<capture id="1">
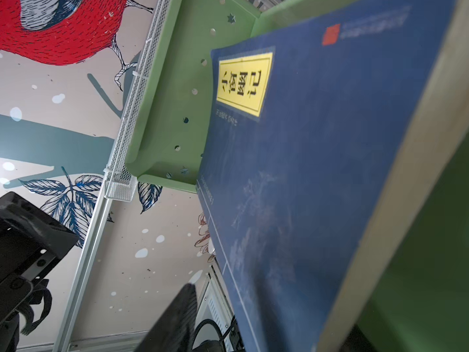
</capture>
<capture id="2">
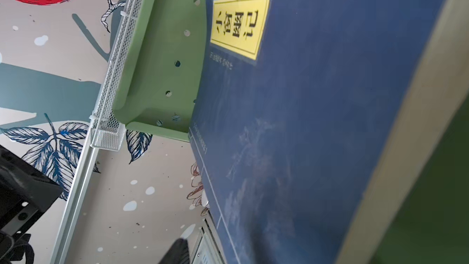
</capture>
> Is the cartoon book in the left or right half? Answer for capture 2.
right
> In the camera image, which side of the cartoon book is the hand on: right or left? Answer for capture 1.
left
